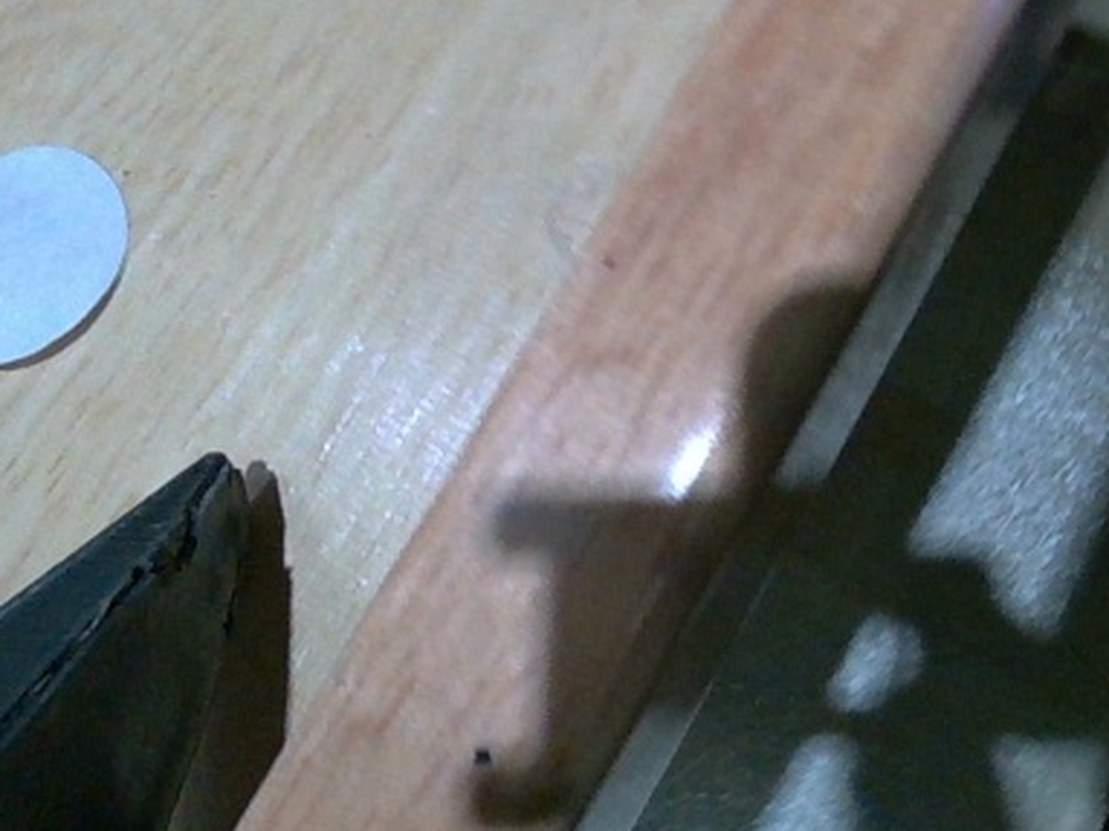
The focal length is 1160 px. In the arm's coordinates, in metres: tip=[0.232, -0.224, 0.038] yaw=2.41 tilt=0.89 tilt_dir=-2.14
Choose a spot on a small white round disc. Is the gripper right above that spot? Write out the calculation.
Small white round disc: pixel (24, 244)
Where the gripper would land: (707, 519)
Offset right in the picture ≈ -0.072 m
Offset up in the picture ≈ 0.029 m
Picture right, in the arm's axes = (cos(yaw), sin(yaw)) = (cos(2.41), sin(2.41)) = (-0.744, 0.668)
Picture up, in the arm's axes = (-sin(yaw), cos(yaw)) = (-0.668, -0.744)
Move = offset right × picture right + offset up × picture up = -0.072 × (-0.744, 0.668) + 0.029 × (-0.668, -0.744) = (0.034, -0.070) m
Goal = tip + move = (0.232, -0.224) + (0.034, -0.070) = (0.266, -0.294) m
Length of the move = √(0.034² + (-0.070)²) = 0.078 m
Lined up (within 0.02 m)? 0.078 ≥ 0.02, so no
